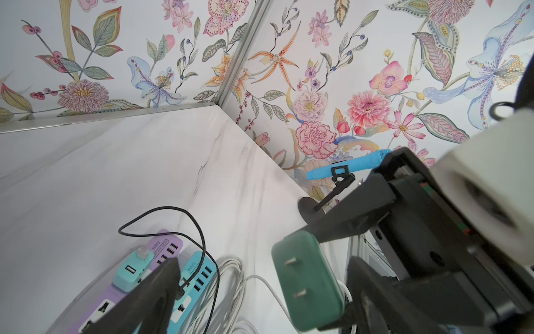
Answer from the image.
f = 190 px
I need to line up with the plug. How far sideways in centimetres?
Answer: Right 2.0 cm
